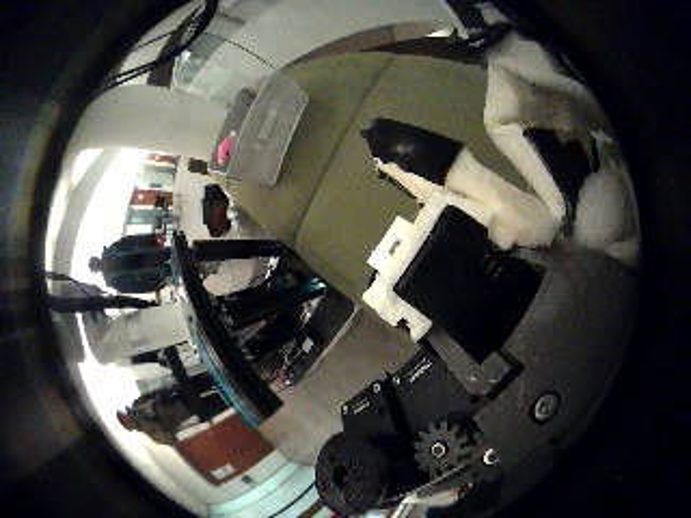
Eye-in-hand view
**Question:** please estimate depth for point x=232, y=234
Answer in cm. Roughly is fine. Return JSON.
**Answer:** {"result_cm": 155}

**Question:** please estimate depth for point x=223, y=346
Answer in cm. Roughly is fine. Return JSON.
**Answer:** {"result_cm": 23}

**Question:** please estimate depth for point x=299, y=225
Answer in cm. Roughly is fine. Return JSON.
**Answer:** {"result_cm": 46}

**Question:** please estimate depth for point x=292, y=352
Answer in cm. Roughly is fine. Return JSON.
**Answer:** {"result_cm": 67}

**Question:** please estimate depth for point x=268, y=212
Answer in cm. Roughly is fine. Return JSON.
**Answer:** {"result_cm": 52}

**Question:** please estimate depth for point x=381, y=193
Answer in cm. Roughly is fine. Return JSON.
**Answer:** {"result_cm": 33}

